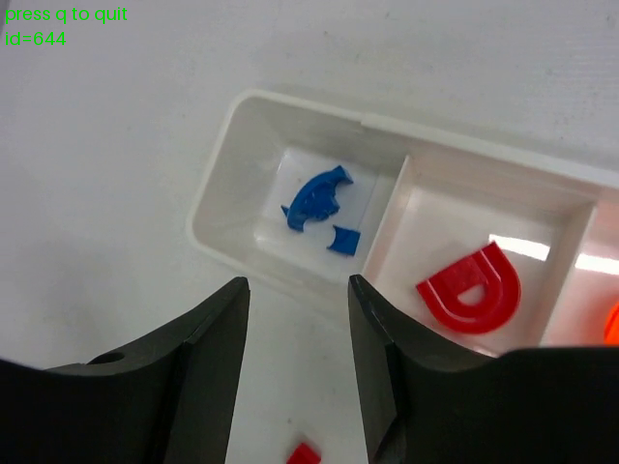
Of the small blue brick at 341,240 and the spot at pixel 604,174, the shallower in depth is the spot at pixel 604,174.
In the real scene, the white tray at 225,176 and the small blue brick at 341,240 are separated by eight centimetres, point to point.
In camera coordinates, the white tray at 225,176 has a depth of twenty-three centimetres.
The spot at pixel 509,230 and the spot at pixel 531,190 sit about three centimetres from each other.
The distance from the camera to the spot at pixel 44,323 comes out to thirty-five centimetres.
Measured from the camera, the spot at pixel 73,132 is thirty-seven centimetres away.
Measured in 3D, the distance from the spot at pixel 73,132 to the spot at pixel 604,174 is forty-two centimetres.
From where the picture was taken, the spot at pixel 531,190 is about eighteen centimetres away.
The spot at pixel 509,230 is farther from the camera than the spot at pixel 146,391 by fifteen centimetres.
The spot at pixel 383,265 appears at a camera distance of twenty-three centimetres.
